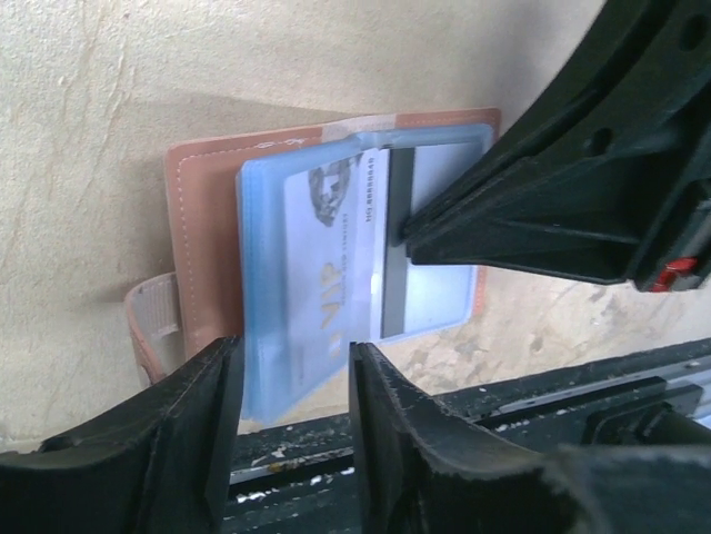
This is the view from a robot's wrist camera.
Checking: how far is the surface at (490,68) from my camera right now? I'd say 8.7 in.
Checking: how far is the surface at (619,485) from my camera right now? I'd say 1.3 in.
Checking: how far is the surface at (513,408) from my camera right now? I'd say 13.4 in.
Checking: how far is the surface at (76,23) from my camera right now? I'd say 5.0 in.
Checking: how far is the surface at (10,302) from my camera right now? I'd say 5.5 in.
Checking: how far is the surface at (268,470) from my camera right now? I'd say 9.0 in.
